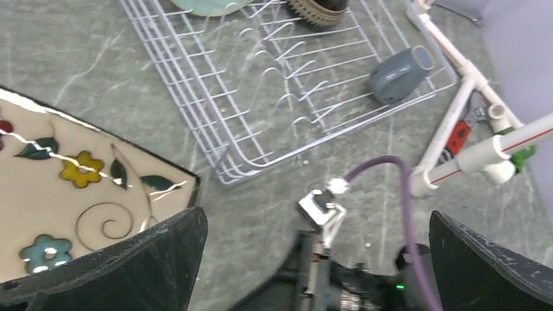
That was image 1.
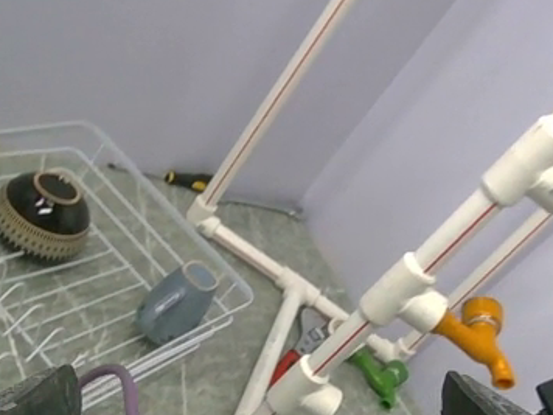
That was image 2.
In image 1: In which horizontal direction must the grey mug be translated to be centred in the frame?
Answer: left
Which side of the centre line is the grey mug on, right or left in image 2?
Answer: left
